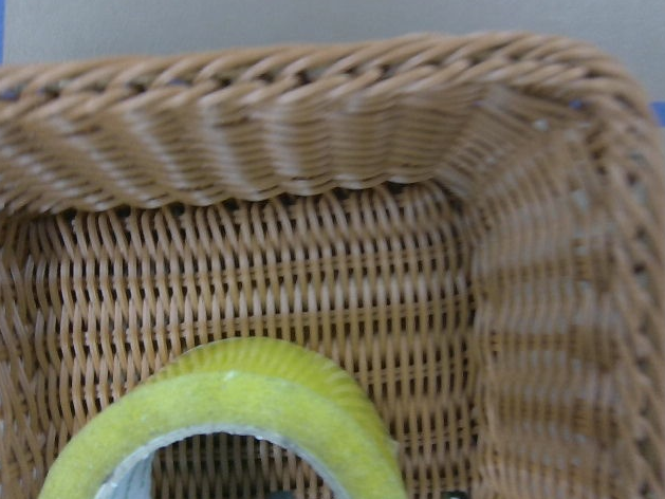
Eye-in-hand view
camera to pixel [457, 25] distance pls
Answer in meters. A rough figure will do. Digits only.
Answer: 0.20
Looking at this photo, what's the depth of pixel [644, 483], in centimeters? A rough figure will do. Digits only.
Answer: 14
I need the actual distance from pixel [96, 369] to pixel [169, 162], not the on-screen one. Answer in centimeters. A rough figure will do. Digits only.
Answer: 9
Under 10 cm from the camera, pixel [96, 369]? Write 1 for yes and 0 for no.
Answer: 0
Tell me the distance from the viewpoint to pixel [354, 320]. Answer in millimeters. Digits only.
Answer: 187
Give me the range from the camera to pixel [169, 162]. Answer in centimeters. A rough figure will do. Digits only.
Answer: 16
